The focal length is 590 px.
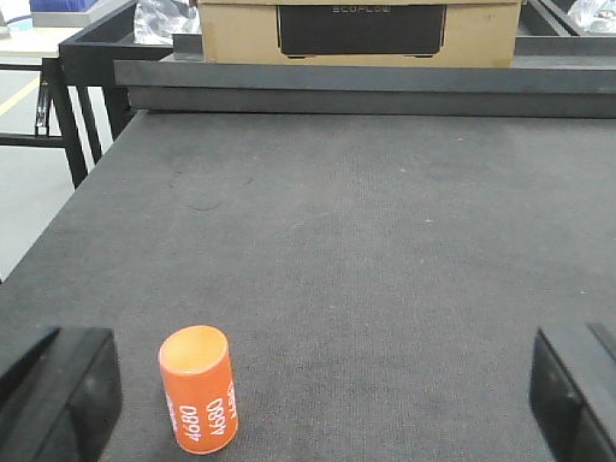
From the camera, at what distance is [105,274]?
1.973ft

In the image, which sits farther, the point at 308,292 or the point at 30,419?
the point at 308,292

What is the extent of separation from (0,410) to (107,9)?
1.675 metres

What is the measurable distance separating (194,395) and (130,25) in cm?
135.2

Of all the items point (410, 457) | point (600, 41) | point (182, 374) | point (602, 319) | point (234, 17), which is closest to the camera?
point (182, 374)

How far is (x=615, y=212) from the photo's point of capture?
66.8 centimetres

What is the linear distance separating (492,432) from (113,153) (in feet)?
1.995

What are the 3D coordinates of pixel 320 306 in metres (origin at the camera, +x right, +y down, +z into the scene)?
(0.012, 0.069, 0.549)

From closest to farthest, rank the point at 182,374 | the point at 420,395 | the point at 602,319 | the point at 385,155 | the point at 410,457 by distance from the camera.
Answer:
1. the point at 182,374
2. the point at 410,457
3. the point at 420,395
4. the point at 602,319
5. the point at 385,155

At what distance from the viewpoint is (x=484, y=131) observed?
83.7 cm

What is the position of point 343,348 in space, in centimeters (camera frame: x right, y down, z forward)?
(3.0, 9.8, 50.7)

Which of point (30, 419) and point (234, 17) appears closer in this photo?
point (30, 419)

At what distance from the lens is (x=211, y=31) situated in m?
0.855

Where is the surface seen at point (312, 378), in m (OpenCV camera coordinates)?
(0.004, 0.116, 0.482)

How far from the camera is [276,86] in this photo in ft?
2.854

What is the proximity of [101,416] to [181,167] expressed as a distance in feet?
2.282

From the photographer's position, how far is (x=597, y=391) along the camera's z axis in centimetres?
8.9

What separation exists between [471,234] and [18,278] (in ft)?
1.515

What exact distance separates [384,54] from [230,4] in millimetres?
233

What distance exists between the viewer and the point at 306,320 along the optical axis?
0.535 m

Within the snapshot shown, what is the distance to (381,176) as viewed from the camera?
0.741m

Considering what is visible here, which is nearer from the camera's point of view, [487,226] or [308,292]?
[308,292]

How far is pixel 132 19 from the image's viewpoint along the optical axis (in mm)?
1544
